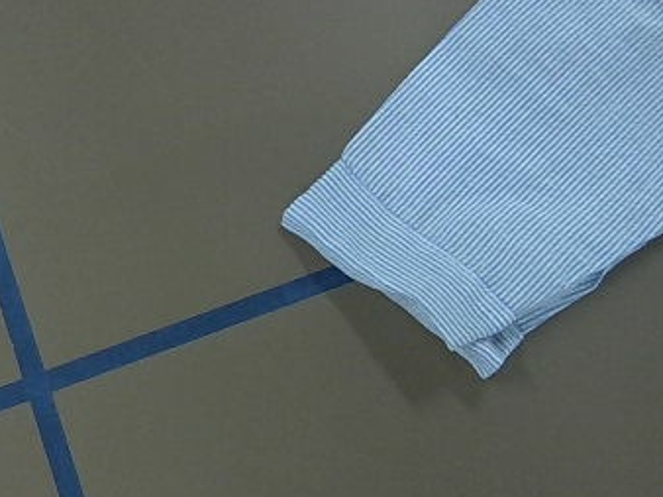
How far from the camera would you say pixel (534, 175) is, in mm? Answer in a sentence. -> Pixel (534, 175) appears at a camera distance of 424 mm.
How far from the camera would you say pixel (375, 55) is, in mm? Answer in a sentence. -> Pixel (375, 55) appears at a camera distance of 430 mm.
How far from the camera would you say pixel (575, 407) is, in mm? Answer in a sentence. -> Pixel (575, 407) appears at a camera distance of 406 mm.
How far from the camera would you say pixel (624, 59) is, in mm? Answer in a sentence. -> Pixel (624, 59) appears at a camera distance of 436 mm.
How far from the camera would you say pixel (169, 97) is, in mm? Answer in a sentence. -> Pixel (169, 97) appears at a camera distance of 417 mm.
